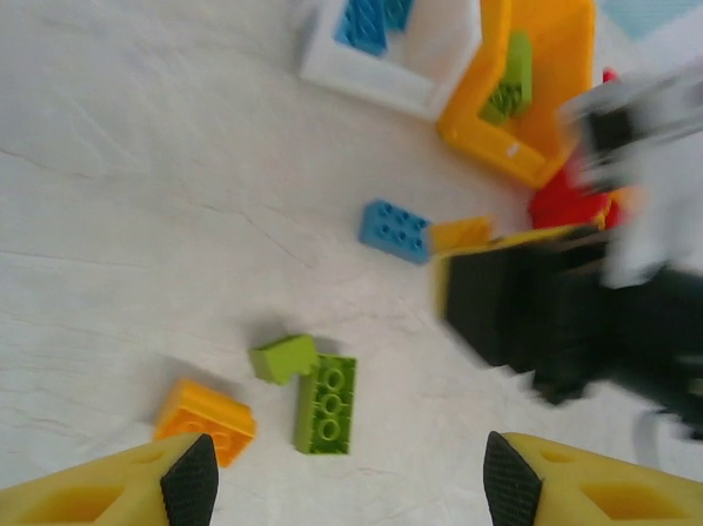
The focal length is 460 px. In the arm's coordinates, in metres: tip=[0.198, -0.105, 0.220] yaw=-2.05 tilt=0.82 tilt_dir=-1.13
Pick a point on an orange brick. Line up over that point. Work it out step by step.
Orange brick: pixel (205, 417)
Going straight down, the gripper lands at: (153, 396)
Error right in the image ≈ 0.020 m
Error up in the image ≈ -0.010 m
Image right, in the arm's axes = (cos(yaw), sin(yaw)) = (cos(-2.05), sin(-2.05)) = (-0.461, -0.887)
Image up, in the arm's axes = (-sin(yaw), cos(yaw)) = (0.887, -0.461)
Move = error right × image right + error up × image up = 0.020 × (-0.461, -0.887) + (-0.010) × (0.887, -0.461) = (-0.018, -0.013) m
New position = tip + move = (0.198, -0.105) + (-0.018, -0.013) = (0.180, -0.118) m
Distance to move = √((-0.018)² + (-0.013)²) = 0.022 m
Already lined up (within 0.02 m)? 0.022 ≥ 0.02, so no
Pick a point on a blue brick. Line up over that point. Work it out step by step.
Blue brick: pixel (394, 229)
Going straight down, the gripper lands at: (153, 396)
Error right in the image ≈ 0.159 m
Error up in the image ≈ 0.117 m
Image right, in the arm's axes = (cos(yaw), sin(yaw)) = (cos(-2.05), sin(-2.05)) = (-0.461, -0.887)
Image up, in the arm's axes = (-sin(yaw), cos(yaw)) = (0.887, -0.461)
Move = error right × image right + error up × image up = 0.159 × (-0.461, -0.887) + 0.117 × (0.887, -0.461) = (0.030, -0.195) m
New position = tip + move = (0.198, -0.105) + (0.030, -0.195) = (0.228, -0.300) m
Distance to move = √(0.030² + (-0.195)²) = 0.197 m
Already lined up (within 0.02 m)? 0.197 ≥ 0.02, so no
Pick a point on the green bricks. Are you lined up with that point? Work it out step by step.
Green bricks: pixel (327, 403)
Going straight down, the gripper lands at: (153, 396)
Error right in the image ≈ 0.107 m
Error up in the image ≈ -0.008 m
Image right, in the arm's axes = (cos(yaw), sin(yaw)) = (cos(-2.05), sin(-2.05)) = (-0.461, -0.887)
Image up, in the arm's axes = (-sin(yaw), cos(yaw)) = (0.887, -0.461)
Move = error right × image right + error up × image up = 0.107 × (-0.461, -0.887) + (-0.008) × (0.887, -0.461) = (-0.056, -0.091) m
New position = tip + move = (0.198, -0.105) + (-0.056, -0.091) = (0.142, -0.196) m
Distance to move = √((-0.056)² + (-0.091)²) = 0.107 m
Lined up (within 0.02 m)? 0.107 ≥ 0.02, so no
